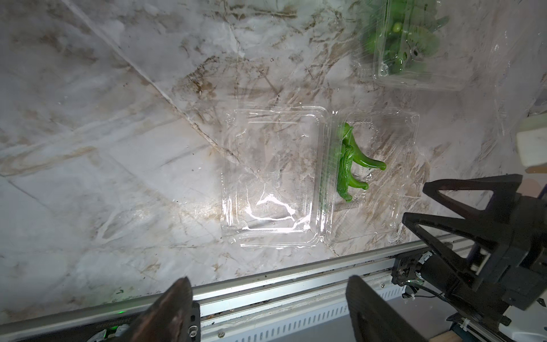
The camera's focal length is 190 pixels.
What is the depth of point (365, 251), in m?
0.384
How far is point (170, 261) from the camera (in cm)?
24.7
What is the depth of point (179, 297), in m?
0.082
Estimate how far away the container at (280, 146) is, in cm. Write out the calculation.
Actual span ≈ 19.5 cm
Opposite edges: (278, 247), (282, 108)
Span in pixels = √((282 − 278)² + (247 − 108)²) = 139 px
Distance = focal length × actual span / span in pixels = 190 × 19.5 / 139 = 26.7 cm
